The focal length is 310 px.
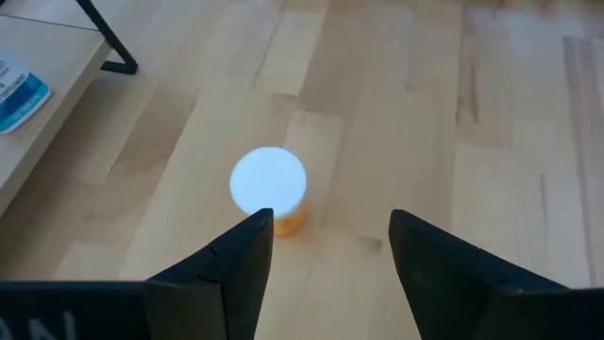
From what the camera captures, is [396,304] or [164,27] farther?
[164,27]

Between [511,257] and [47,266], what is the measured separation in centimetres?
34.5

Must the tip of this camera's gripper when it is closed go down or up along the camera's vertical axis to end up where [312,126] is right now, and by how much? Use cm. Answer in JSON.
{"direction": "up", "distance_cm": 6.1}

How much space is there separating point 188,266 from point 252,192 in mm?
112

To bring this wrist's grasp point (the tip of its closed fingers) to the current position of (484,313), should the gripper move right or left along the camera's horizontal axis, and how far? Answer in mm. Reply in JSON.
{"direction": "right", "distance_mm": 24}

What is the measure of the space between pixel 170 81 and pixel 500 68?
320 millimetres

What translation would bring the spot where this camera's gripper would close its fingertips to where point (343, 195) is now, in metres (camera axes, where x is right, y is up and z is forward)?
(0.021, 0.001, 0.133)

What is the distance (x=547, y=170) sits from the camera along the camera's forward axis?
9.52 inches

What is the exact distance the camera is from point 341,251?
8.84 inches

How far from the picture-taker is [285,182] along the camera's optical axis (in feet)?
0.584

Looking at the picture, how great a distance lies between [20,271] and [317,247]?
0.228m

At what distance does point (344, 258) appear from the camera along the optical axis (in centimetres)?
22.2

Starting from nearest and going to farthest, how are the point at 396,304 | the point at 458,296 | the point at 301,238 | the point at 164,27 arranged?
1. the point at 458,296
2. the point at 396,304
3. the point at 301,238
4. the point at 164,27

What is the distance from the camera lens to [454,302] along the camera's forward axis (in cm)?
6.7

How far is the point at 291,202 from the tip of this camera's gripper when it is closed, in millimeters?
66

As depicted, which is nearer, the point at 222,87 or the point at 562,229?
the point at 562,229

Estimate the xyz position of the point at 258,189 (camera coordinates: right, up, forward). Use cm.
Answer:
(-2.7, -0.9, 17.7)

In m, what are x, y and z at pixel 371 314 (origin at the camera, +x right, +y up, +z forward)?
(0.045, -0.096, 0.206)

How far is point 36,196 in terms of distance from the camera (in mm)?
257

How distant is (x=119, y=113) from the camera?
0.289m

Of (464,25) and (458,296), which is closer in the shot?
(458,296)

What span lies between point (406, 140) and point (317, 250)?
12.0cm

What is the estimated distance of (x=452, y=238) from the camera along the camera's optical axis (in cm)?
8.0

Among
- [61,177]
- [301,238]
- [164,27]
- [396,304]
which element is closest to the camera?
[396,304]

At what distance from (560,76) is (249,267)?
1.126 feet

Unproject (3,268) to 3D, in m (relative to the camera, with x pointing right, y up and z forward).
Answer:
(-0.232, -0.073, 0.233)

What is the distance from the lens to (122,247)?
0.235 m
